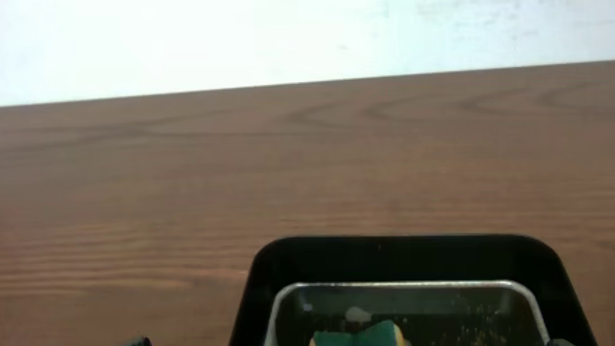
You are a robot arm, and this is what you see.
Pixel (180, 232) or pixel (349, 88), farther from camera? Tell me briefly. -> Checking pixel (180, 232) against pixel (349, 88), the farther from the camera turns out to be pixel (349, 88).
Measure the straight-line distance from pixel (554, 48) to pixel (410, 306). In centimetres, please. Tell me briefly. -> Going straight from pixel (554, 48) to pixel (410, 306) covers 44.3 cm.
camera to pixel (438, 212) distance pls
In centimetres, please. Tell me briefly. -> Relative to the camera, pixel (438, 212) sits at a depth of 36.2 cm.
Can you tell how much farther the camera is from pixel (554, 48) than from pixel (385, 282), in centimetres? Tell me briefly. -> From the camera, pixel (554, 48) is more distant than pixel (385, 282) by 25.9 cm.
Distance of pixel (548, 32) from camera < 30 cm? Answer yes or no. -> no
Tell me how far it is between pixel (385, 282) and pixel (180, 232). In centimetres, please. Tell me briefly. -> In the real scene, pixel (385, 282) and pixel (180, 232) are separated by 17.8 cm, point to point.
